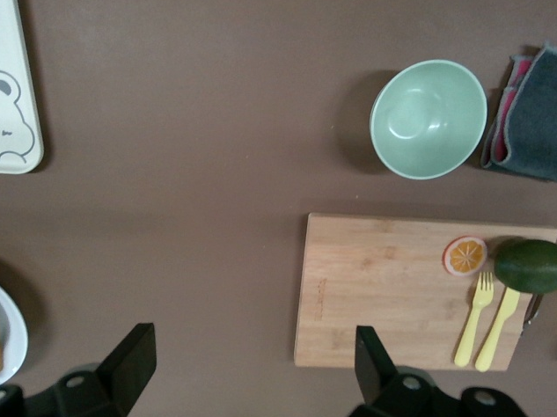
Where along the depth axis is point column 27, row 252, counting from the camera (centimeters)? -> 44.4cm.
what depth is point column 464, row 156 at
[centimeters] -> 35.8cm.
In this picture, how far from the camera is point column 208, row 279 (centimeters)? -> 46.2cm.
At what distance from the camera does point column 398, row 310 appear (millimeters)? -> 471mm.
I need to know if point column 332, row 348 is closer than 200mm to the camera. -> Nope.
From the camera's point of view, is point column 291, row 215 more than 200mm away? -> Yep.
